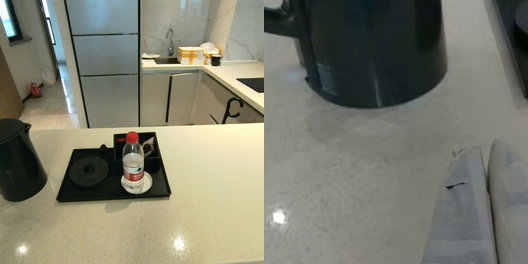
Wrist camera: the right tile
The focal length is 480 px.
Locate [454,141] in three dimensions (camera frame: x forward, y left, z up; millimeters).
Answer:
(407, -50, -9)

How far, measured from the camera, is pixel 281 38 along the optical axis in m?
0.595

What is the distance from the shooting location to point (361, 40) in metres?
0.423

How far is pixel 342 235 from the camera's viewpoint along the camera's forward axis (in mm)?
343

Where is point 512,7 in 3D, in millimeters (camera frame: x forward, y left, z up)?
(581, -141, 148)

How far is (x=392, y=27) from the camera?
0.420m

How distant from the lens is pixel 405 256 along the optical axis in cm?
32.0

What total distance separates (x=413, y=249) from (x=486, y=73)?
227mm

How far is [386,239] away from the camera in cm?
33.4

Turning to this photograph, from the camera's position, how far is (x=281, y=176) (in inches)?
15.83

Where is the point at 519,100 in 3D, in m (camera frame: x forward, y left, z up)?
(0.444, -0.116, 0.029)

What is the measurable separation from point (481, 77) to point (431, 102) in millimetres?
63

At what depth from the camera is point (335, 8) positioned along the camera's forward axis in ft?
1.345

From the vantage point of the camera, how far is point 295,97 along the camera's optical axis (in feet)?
1.617
